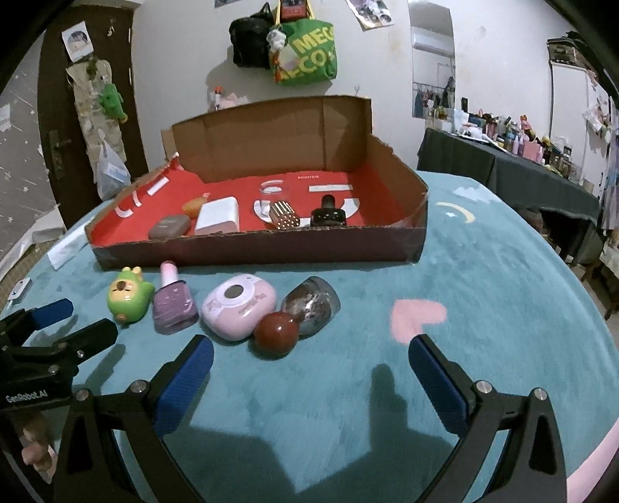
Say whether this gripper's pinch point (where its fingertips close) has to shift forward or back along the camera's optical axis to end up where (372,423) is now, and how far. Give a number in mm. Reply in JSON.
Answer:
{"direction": "back", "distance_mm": 29}

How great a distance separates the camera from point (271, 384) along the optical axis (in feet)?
0.400

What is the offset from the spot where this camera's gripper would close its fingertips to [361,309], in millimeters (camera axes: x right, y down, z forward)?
(35, -8, 33)

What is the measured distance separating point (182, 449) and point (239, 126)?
428 millimetres

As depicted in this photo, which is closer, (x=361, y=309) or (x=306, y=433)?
(x=306, y=433)

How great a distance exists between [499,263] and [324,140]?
1.047 feet

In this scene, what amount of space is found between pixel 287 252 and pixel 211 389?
118 mm

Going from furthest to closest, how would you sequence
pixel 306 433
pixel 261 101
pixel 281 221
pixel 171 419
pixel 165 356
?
1. pixel 261 101
2. pixel 281 221
3. pixel 165 356
4. pixel 306 433
5. pixel 171 419

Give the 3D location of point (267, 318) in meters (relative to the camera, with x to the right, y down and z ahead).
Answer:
(-0.025, 0.029, 0.134)

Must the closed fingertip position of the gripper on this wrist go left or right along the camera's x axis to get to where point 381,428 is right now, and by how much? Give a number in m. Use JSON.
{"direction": "right", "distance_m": 0.035}

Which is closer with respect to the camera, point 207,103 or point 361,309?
point 361,309

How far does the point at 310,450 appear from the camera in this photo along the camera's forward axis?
9.1cm

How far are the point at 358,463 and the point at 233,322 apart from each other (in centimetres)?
10.5

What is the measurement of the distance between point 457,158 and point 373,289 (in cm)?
105.8

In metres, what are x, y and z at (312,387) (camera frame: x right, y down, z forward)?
(0.001, 0.066, 0.120)

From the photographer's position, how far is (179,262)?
203 millimetres

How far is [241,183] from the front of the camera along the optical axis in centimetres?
37.7

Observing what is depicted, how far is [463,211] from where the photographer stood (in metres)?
0.280

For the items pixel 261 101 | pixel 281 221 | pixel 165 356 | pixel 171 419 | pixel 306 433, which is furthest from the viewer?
pixel 261 101

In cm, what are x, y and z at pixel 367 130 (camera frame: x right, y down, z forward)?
(9.2, -22.1, 32.7)

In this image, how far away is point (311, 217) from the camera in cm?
22.4

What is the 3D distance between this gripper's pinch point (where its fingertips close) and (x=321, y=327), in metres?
0.016

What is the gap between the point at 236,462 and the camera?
8.5 cm

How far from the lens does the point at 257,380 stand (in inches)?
4.88

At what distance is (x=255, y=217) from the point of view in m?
0.270

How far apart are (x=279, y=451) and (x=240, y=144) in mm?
422

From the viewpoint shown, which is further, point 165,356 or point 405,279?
point 405,279
